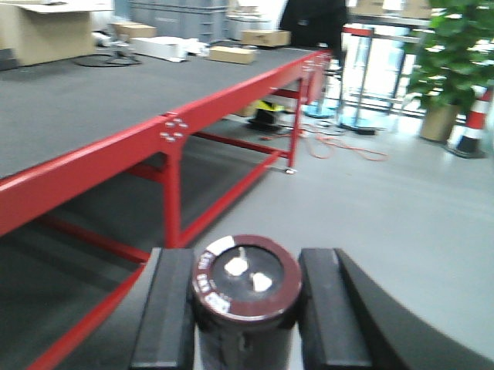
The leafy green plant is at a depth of 2.75 m.
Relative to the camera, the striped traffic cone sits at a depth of 2.76 m.
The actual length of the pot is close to 0.29 m.
